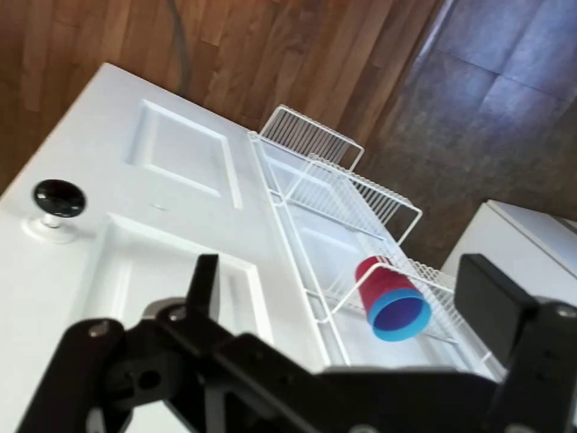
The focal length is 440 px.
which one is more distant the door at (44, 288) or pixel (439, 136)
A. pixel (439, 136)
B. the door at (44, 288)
A. pixel (439, 136)
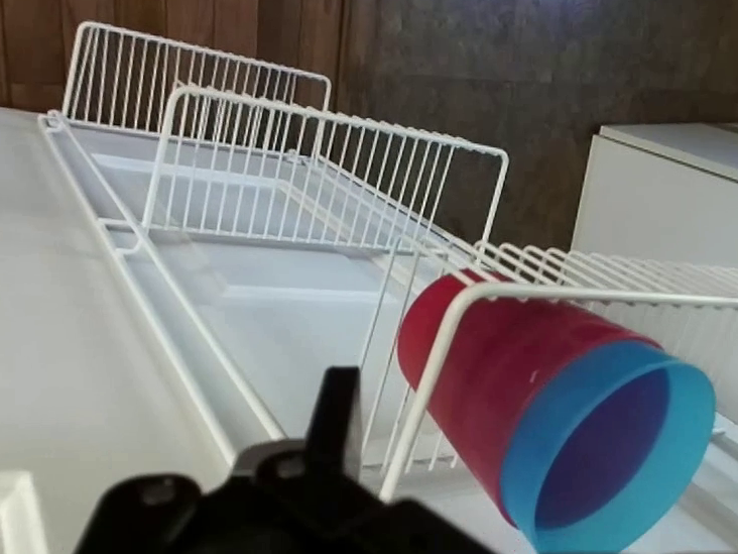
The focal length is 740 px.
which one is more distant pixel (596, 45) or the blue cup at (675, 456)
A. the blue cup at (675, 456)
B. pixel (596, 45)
B. pixel (596, 45)
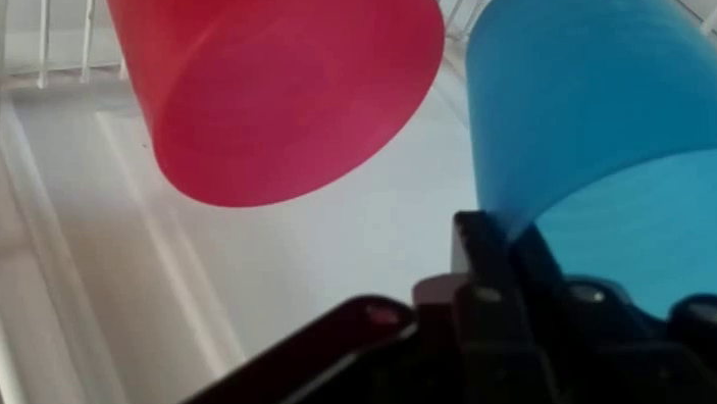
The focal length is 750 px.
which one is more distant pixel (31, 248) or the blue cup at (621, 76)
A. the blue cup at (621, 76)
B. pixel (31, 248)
B. pixel (31, 248)
